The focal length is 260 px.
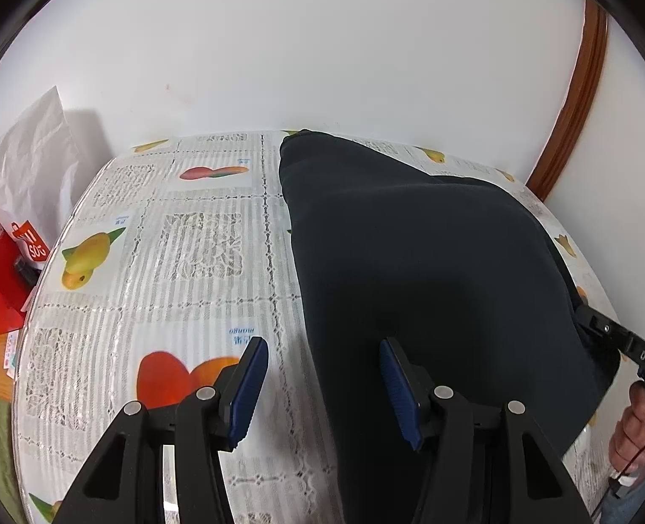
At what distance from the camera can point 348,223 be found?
0.163 meters

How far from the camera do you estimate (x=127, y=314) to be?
0.483ft

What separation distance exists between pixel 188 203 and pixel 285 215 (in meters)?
0.101

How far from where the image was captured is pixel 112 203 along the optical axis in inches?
8.50

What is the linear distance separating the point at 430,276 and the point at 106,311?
0.748 feet

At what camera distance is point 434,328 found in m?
0.127

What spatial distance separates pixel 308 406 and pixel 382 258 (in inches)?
3.80

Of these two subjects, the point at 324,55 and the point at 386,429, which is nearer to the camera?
the point at 386,429

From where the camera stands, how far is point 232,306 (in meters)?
0.169

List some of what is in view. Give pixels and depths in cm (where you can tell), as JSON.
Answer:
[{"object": "fruit-print cloth", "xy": [179, 257], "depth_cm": 18.8}, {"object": "black garment", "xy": [411, 278], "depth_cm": 14.1}, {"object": "red bag", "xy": [9, 261]}, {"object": "white paper bag", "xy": [35, 152]}]

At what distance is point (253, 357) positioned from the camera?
0.097m

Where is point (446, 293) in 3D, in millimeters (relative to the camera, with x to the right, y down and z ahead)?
(71, 18, 137)

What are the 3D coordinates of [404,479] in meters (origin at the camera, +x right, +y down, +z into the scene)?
(0.037, 0.097, 0.082)

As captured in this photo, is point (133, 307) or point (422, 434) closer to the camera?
point (422, 434)

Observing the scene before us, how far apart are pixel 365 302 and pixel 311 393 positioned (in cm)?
6.4

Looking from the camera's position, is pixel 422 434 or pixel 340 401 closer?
pixel 422 434

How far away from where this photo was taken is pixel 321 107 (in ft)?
1.160

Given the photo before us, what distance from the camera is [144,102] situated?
0.267 meters
